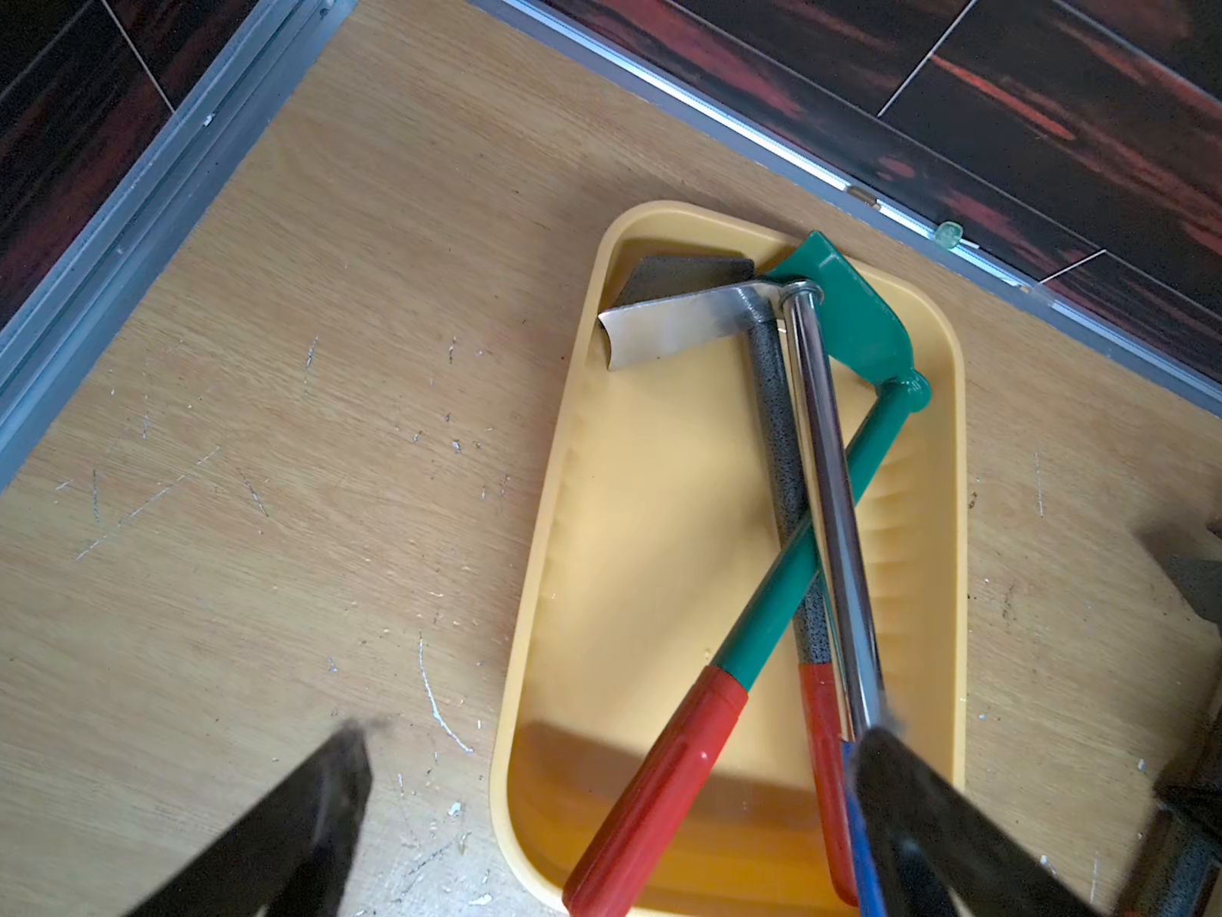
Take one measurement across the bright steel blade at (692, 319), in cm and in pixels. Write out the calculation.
True size ≈ 11.2 cm
Opposite edges: (609, 340), (786, 296)
Size in the image = √((786 - 609)² + (340 - 296)²) = 182 px
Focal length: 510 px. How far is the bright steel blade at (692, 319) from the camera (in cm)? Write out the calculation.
Depth = focal length × true size / size in the image = 510 × 11.2 / 182 = 31.4 cm
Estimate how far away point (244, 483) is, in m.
0.297
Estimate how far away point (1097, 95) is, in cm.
33.6
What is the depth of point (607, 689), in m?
0.309
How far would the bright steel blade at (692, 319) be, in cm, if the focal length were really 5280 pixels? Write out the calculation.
Depth = focal length × true size / size in the image = 5280 × 11.2 / 182 = 324.9 cm
